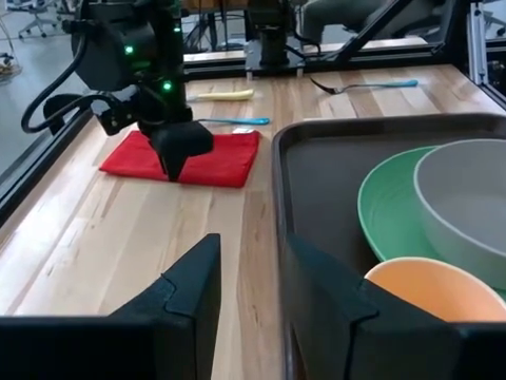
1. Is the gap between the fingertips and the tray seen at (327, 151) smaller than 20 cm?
no
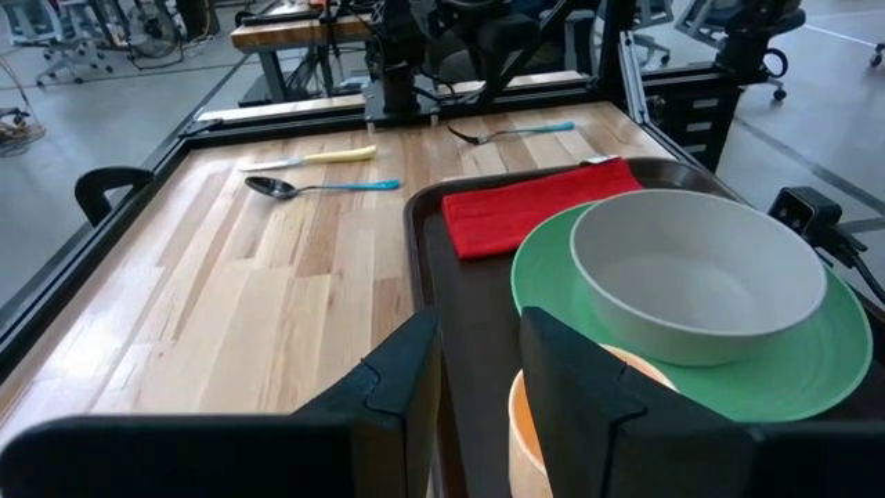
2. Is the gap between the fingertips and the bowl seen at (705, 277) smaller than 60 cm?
yes
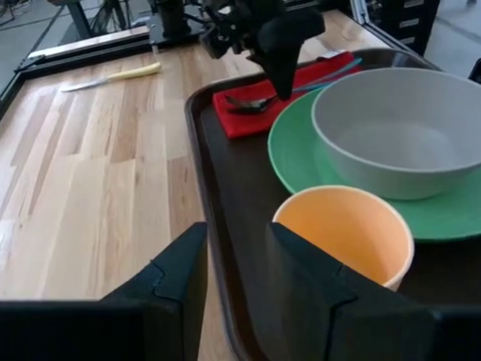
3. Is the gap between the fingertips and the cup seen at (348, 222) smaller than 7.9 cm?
no
